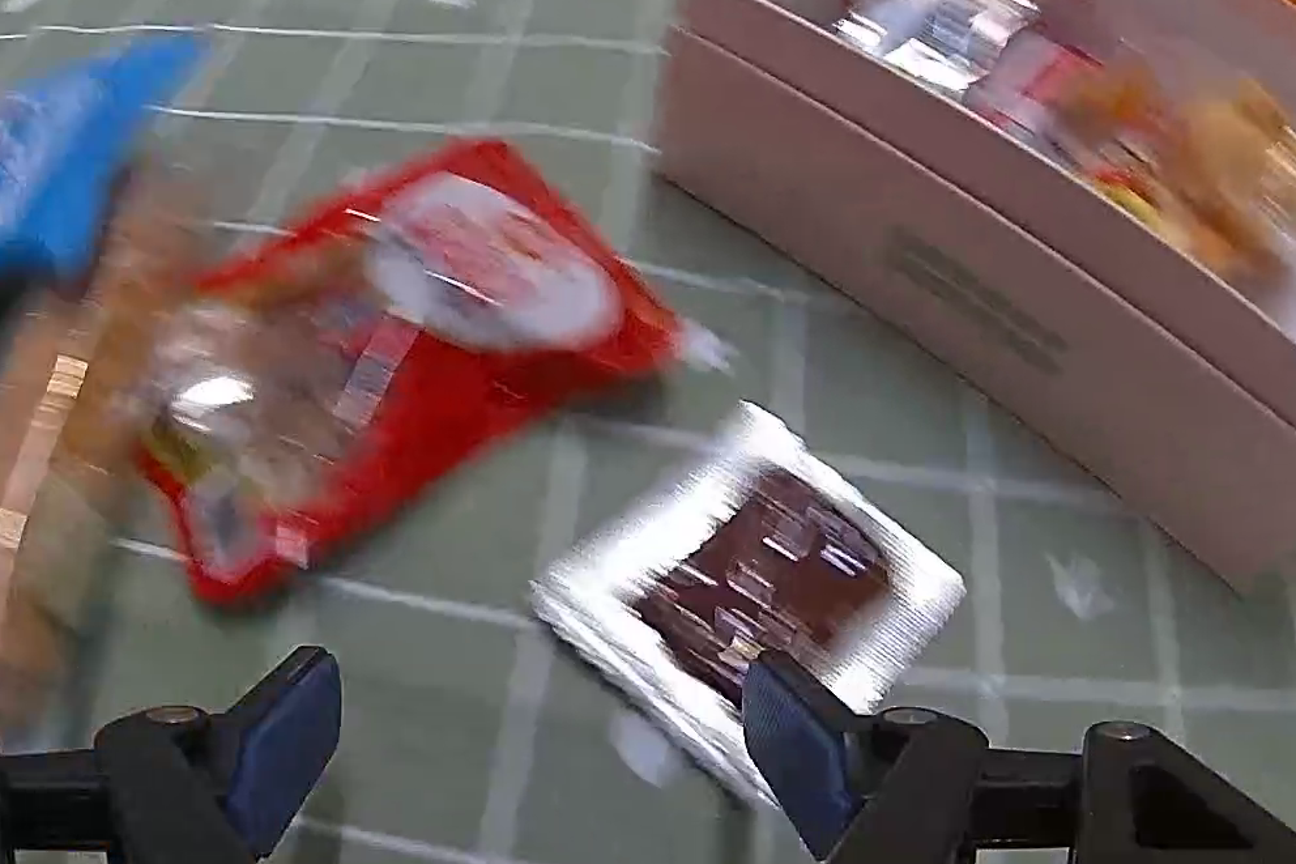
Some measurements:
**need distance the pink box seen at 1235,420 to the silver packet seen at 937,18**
Close to 16.0 cm.

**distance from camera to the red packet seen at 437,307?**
Around 21.6 cm.

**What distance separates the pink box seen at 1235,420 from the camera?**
Maybe 17.4 cm.

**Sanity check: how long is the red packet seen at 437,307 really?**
I make the red packet seen at 437,307 about 12.1 cm.

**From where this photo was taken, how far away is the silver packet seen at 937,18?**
26.7 cm, roughly.

